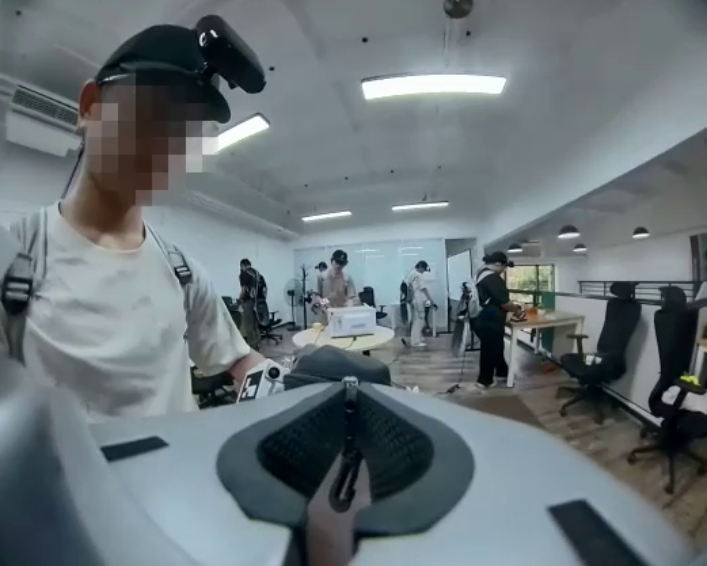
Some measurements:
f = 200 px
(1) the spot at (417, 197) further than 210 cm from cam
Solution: yes
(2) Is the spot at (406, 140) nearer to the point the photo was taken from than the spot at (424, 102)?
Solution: no
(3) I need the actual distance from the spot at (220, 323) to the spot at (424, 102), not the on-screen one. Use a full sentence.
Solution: The distance separating the spot at (220, 323) and the spot at (424, 102) is roughly 336 cm.
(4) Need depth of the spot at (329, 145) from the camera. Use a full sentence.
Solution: Measured from the camera, the spot at (329, 145) is 318 cm away.
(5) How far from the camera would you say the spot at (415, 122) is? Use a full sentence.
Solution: Along the camera's viewing axis, the spot at (415, 122) is 261 cm out.
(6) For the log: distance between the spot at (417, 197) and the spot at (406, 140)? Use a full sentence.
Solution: The estimated distance from the spot at (406, 140) to the spot at (417, 197) is 219 cm.
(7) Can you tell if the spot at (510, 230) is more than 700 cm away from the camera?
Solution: no
